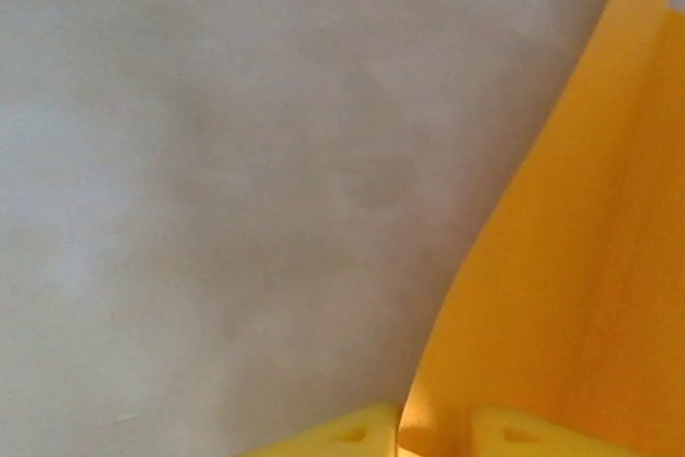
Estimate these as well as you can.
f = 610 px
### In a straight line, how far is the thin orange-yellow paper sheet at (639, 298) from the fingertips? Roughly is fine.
0.05 metres

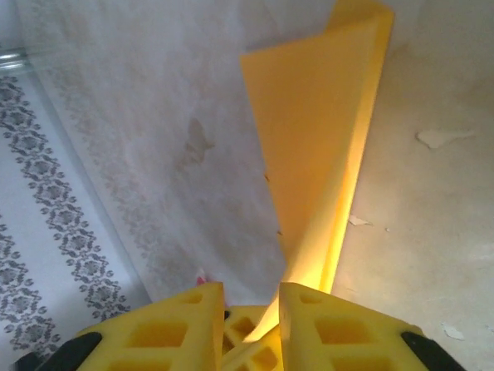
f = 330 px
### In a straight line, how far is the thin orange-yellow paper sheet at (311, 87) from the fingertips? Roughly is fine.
0.08 metres

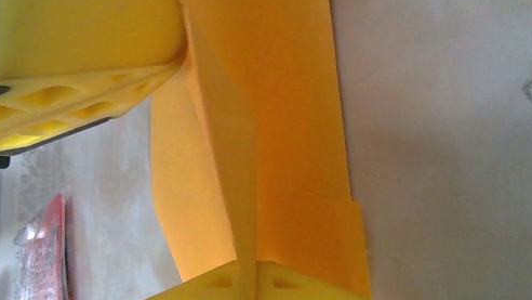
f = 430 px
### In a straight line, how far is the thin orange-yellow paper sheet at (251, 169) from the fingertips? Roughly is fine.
0.03 metres

